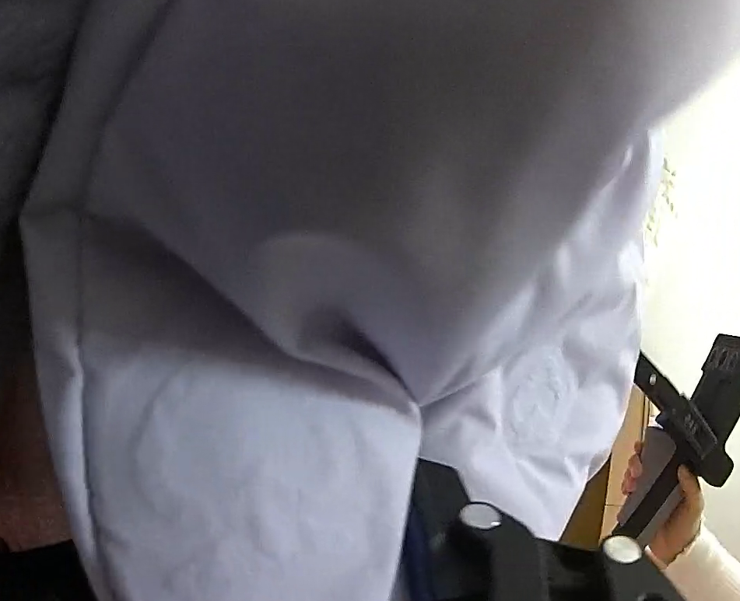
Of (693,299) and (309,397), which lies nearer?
(309,397)

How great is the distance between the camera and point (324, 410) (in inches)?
2.86

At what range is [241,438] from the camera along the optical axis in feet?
0.22

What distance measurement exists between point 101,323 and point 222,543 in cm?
3.7

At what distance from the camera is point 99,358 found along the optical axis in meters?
0.06

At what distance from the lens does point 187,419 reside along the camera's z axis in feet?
0.21

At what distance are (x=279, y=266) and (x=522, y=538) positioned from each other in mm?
63

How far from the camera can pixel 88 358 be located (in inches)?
2.37

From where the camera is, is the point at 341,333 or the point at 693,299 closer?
the point at 341,333

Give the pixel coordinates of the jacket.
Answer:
[331, 228]

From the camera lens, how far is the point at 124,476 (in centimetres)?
5.8

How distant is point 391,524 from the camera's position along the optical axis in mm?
74

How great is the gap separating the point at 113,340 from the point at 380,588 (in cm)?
5.9

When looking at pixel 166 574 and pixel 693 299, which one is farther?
pixel 693 299

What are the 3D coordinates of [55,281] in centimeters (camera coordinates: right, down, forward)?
(-4.7, -0.3, 6.1)

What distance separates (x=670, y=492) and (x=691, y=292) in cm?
233.8

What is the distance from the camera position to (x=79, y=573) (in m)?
0.06

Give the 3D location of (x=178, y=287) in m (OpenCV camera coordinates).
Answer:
(-0.028, -0.002, 0.068)
